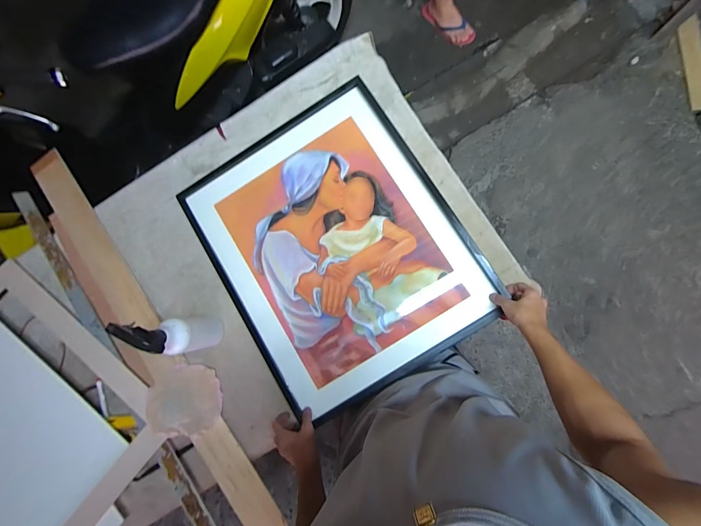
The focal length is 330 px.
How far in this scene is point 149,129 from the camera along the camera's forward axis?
1.455 m

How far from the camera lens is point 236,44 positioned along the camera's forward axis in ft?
3.281

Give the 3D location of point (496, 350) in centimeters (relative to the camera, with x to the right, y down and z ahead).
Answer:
(61.8, 37.0, 139.4)

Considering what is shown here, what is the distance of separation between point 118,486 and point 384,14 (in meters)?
1.999

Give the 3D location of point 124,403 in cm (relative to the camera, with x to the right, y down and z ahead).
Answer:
(-51.3, 32.0, 74.8)

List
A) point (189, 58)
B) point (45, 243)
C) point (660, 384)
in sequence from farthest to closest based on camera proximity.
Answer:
point (660, 384) → point (189, 58) → point (45, 243)

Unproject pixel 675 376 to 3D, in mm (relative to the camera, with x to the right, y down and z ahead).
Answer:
(1279, 447, 1296)

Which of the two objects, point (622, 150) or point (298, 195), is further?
point (622, 150)

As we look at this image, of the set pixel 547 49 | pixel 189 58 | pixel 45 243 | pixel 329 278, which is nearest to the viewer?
pixel 329 278

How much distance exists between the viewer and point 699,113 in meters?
1.412

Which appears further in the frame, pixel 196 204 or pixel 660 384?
pixel 660 384

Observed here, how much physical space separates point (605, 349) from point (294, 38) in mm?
1730

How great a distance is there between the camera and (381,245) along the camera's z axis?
28.68 inches

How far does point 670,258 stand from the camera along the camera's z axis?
1374 millimetres

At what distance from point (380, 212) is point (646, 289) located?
1332 mm

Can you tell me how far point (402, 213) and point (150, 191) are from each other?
0.611 metres

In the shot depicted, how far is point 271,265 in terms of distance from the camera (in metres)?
0.755

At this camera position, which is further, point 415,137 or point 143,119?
point 143,119

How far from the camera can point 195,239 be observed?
0.766 meters

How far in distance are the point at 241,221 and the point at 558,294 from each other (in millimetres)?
1323

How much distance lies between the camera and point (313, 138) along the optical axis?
769 millimetres

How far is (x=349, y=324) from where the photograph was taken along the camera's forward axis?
714 mm

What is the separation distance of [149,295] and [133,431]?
0.967ft
